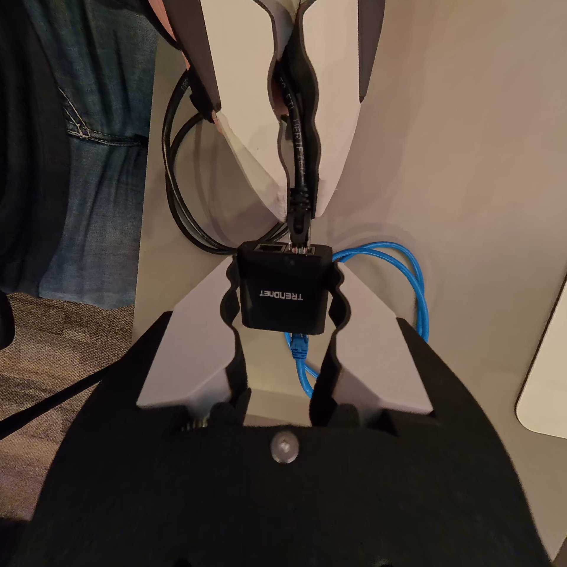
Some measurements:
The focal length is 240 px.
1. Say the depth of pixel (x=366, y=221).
About 0.250 metres
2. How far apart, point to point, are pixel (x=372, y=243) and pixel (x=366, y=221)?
About 0.024 metres
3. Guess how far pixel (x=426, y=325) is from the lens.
About 0.251 metres
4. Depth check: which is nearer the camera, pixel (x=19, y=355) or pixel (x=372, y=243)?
Pixel (x=372, y=243)
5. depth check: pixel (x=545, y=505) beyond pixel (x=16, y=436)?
No
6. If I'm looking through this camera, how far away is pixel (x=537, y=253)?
About 0.243 metres
